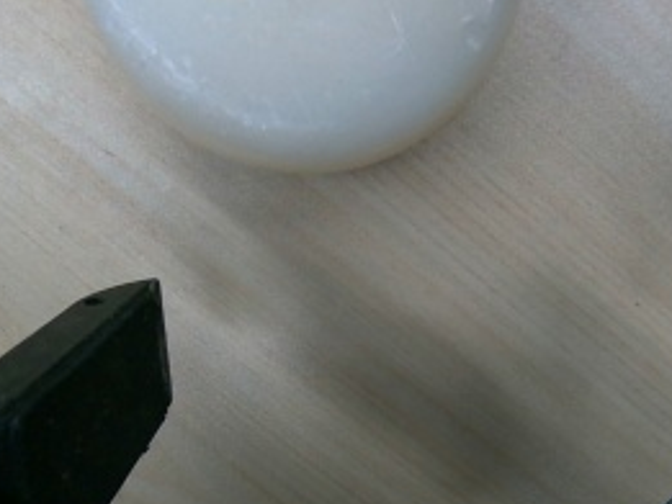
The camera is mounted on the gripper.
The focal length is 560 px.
In this image, the depth of pixel [487, 335] is roughly 12.3 cm.
Seen from the camera, pixel [438, 441] lies at a depth of 13.0 cm.
Going straight from pixel [212, 500] to pixel [271, 194] covers 7.8 cm.
The distance from the camera to pixel [263, 345] is 12.8 cm.
